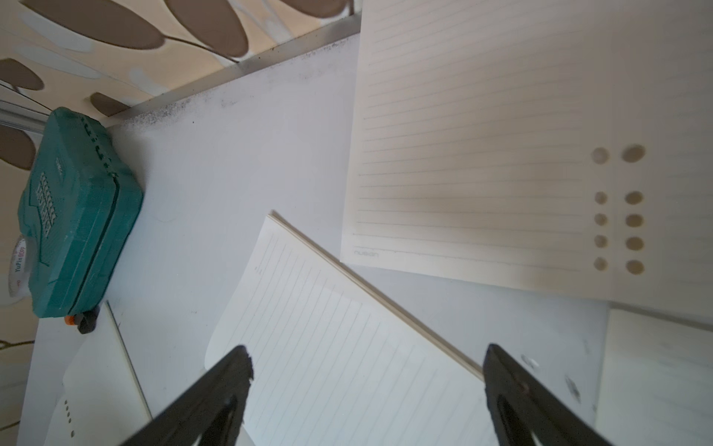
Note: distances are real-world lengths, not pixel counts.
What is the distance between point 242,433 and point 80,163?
1.170ft

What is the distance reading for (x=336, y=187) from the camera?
0.192m

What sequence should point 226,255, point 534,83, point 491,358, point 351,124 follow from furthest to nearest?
1. point 226,255
2. point 351,124
3. point 534,83
4. point 491,358

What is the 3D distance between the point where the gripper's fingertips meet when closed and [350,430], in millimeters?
107

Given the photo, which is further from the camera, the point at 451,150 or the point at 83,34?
the point at 83,34

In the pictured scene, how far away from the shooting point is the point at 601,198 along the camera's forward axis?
12.1 centimetres

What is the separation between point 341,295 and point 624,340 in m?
0.149

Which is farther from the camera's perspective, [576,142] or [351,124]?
[351,124]

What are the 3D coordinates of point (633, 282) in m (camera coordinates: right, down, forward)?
(0.126, 0.027, 0.114)

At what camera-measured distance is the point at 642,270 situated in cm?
11.3

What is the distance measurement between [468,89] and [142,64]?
368mm

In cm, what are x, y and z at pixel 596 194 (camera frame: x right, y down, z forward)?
(11.7, -1.2, 12.2)

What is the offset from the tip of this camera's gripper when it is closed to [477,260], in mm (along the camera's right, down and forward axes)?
(68, -29, 48)

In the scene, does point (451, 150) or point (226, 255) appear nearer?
point (451, 150)

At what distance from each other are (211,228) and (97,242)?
191 millimetres

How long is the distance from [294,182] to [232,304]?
0.395 ft

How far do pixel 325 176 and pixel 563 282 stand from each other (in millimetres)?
160

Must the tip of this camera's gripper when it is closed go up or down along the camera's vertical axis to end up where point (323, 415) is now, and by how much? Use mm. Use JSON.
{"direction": "down", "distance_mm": 77}

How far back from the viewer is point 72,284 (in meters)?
0.317

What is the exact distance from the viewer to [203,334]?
24.1 cm

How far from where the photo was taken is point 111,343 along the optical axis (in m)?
0.318

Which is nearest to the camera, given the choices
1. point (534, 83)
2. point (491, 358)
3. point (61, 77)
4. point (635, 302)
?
point (491, 358)

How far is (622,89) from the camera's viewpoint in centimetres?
12.2

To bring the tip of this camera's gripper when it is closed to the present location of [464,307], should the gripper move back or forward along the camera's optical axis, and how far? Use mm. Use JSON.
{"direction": "forward", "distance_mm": 50}

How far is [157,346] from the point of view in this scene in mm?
273

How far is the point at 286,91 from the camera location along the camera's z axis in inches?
9.10

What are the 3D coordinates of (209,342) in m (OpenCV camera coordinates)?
(-0.141, 0.108, 0.237)
